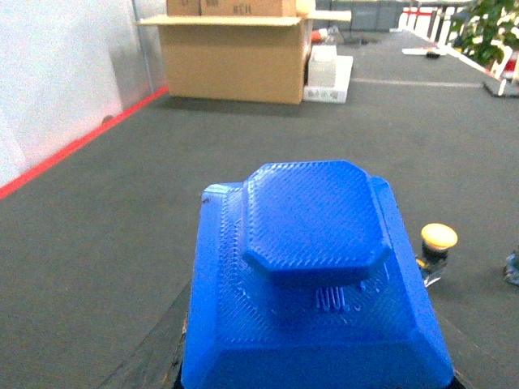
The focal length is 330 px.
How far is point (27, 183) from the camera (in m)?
0.674
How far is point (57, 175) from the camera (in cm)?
70.2
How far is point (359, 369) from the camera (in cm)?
6.2
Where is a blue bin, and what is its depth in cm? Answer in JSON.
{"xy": [309, 293], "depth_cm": 6.2}
